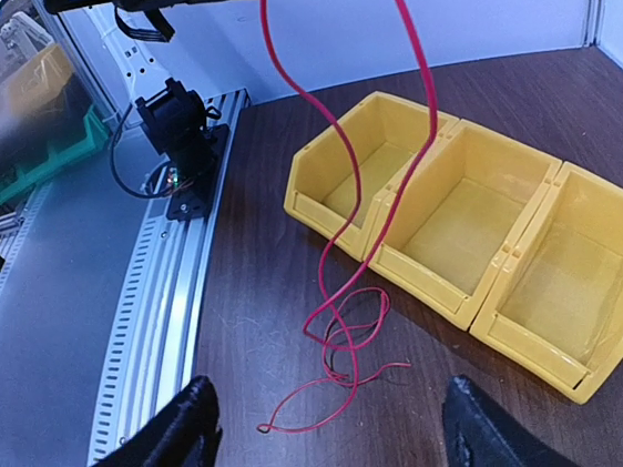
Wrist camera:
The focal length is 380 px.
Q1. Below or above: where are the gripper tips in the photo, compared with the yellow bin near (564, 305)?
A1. below

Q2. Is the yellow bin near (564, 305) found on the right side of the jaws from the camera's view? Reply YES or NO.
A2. YES

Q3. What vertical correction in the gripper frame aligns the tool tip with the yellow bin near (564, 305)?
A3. 0.123 m down

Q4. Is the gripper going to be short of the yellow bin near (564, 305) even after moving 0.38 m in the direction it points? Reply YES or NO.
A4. NO

